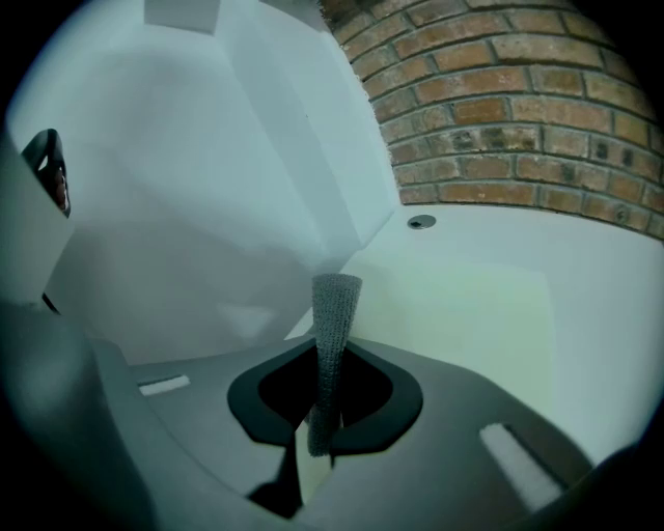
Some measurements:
Depth reading at the grey knitted cloth at pixel (336, 312)?

3.4 inches

Estimate the camera's range to the surface at (375, 235).

14.7 inches

I'm trying to figure out if the surface at (337, 345) or the surface at (209, 344) is closer to the camera. Which?

The surface at (337, 345)

Which is more close to camera, the surface at (415, 176) or the surface at (450, 280)?

The surface at (450, 280)

Which of these is closer to the viewer: the surface at (195, 297) or the surface at (430, 305)?

The surface at (430, 305)

how far the surface at (337, 345) from the grey knitted cloth at pixel (336, 312)

0.8 inches

how far is it the surface at (450, 280) to the surface at (375, 235)

8.3 inches

If I drew a straight line from the surface at (430, 305) to the surface at (415, 176), how long would it be?

13.2 inches

